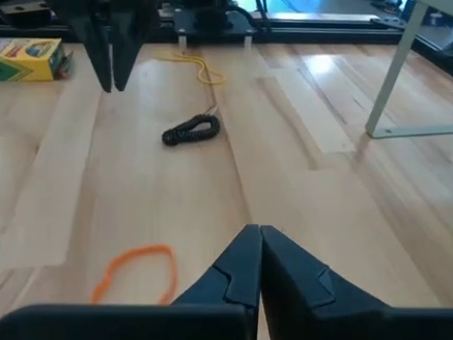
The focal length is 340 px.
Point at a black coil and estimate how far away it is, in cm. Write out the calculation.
Pixel: (180, 135)
Edges: (162, 135), (219, 124)
Size in the image = sqrt((219 - 162)**2 + (135 - 124)**2) = 58 px
True size ~ 6.2 cm
Depth = focal length * true size / size in the image = 340 * 6.2 / 58 = 36.3 cm
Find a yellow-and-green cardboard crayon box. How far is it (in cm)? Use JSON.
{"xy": [1, 59], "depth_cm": 40.2}
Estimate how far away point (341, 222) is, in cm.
28.0
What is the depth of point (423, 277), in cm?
24.4
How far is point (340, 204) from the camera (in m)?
0.294
